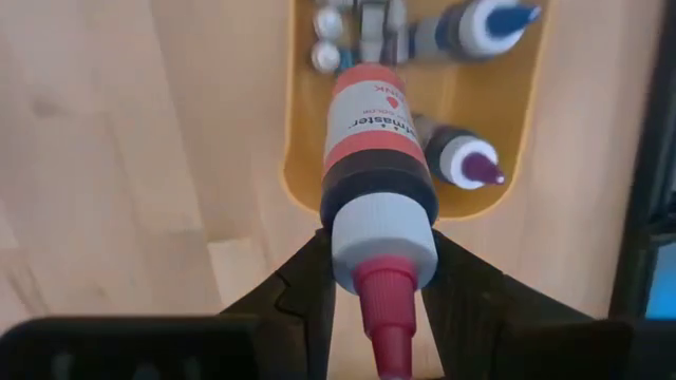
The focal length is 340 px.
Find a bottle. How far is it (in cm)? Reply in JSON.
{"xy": [378, 209], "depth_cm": 8.2}
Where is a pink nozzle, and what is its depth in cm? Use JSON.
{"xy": [383, 276], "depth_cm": 7.5}
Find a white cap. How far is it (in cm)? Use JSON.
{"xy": [324, 51], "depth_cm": 20.9}
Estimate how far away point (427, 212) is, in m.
0.091
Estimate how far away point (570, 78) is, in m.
0.277
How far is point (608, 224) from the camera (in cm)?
32.4
